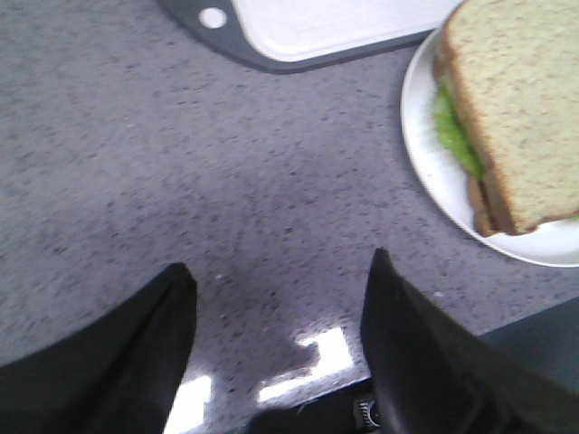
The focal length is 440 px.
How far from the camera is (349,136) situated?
11.88 inches

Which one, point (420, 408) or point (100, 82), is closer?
point (420, 408)

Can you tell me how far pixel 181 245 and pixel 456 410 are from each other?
21.9 cm

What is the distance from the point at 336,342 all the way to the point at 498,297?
10.9cm

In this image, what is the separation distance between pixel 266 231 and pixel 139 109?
114mm

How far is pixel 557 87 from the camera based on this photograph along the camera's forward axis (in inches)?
10.37

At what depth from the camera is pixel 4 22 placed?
29.4 cm

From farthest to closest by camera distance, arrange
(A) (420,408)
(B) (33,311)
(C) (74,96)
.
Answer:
(C) (74,96)
(B) (33,311)
(A) (420,408)

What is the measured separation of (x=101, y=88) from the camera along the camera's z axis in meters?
0.291

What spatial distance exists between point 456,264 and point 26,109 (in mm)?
290

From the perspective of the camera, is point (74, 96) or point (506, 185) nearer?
point (506, 185)

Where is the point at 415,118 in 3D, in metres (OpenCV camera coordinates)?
(0.084, -0.052, 0.298)

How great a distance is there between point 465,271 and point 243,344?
0.147 metres

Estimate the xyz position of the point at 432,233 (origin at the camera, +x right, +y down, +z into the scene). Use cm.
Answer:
(9.3, 2.4, 29.0)

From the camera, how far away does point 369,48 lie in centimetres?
31.3

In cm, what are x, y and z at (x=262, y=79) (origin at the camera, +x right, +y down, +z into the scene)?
(-1.9, -8.1, 30.5)

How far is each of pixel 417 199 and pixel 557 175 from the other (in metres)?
0.080

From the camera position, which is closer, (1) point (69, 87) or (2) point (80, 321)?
(2) point (80, 321)

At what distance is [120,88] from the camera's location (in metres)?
0.292

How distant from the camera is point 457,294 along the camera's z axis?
0.281 meters

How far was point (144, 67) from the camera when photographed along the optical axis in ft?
0.976

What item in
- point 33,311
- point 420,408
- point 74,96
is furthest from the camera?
point 74,96

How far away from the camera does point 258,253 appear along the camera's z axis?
0.275m
